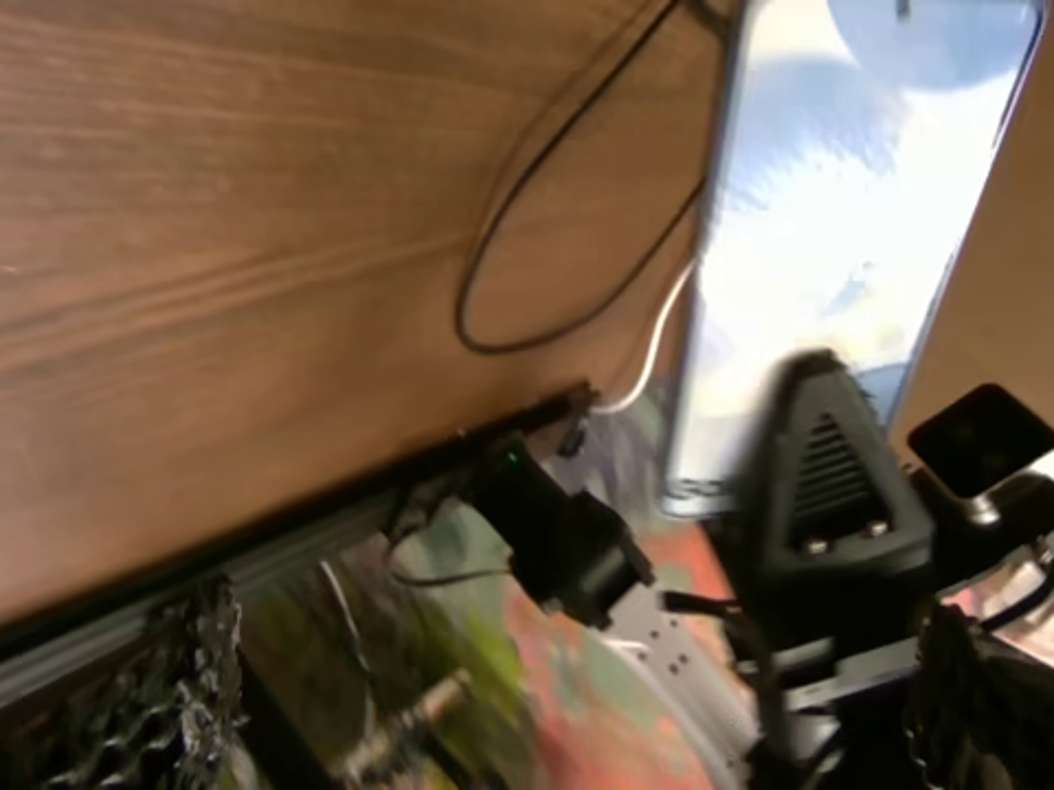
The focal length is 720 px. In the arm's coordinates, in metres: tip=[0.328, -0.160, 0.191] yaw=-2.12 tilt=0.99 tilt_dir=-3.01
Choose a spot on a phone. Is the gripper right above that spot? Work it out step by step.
Phone: at (875, 80)
Going straight down, the gripper lands: left of the picture
Gap right in the picture ≈ 0.133 m
Gap up in the picture ≈ -0.018 m
Picture right, in the arm's axes = (cos(yaw), sin(yaw)) = (cos(-2.12), sin(-2.12)) = (-0.522, -0.853)
Picture up, in the arm's axes = (-sin(yaw), cos(yaw)) = (0.853, -0.522)
Move = gap right × picture right + gap up × picture up = 0.133 × (-0.522, -0.853) + (-0.018) × (0.853, -0.522) = (-0.085, -0.104) m
Goal = tip + move = (0.328, -0.160) + (-0.085, -0.104) = (0.243, -0.264) m
Distance to move = √((-0.085)² + (-0.104)²) = 0.134 m
Lined up (within 0.02 m)? 0.134 ≥ 0.02, so no
